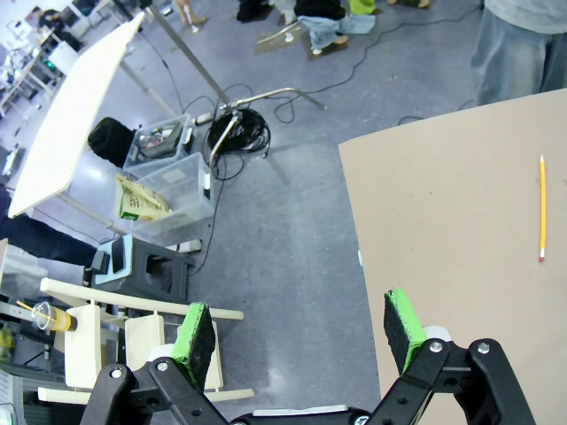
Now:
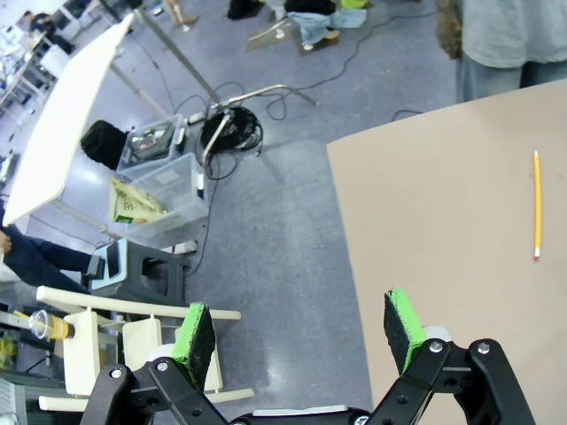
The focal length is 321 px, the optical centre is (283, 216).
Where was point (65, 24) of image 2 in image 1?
[73, 21]
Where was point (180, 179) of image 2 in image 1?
[186, 178]
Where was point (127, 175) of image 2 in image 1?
[133, 173]
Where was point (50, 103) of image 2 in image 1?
[58, 99]
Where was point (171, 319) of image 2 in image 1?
[174, 316]
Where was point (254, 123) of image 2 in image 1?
[262, 125]
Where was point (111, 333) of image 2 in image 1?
[112, 329]
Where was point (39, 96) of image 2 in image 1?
[46, 91]
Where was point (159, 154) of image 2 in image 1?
[166, 153]
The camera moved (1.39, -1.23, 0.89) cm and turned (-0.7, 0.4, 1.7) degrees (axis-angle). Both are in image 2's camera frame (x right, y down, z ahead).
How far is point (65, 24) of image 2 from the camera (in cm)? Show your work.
Match in image 1: (73, 21)
Lens distortion: too large to triangulate
Estimated depth ≈ 413.5 cm
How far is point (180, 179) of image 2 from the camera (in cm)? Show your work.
Match in image 1: (186, 178)
Lens distortion: small
Corrected for the turn = (186, 178) rotated by (0.7, -0.4, -1.7) degrees = (182, 177)
Shift in x = 182 - 180 = 2 px, too small to triangulate
Estimated depth ≈ 191.1 cm
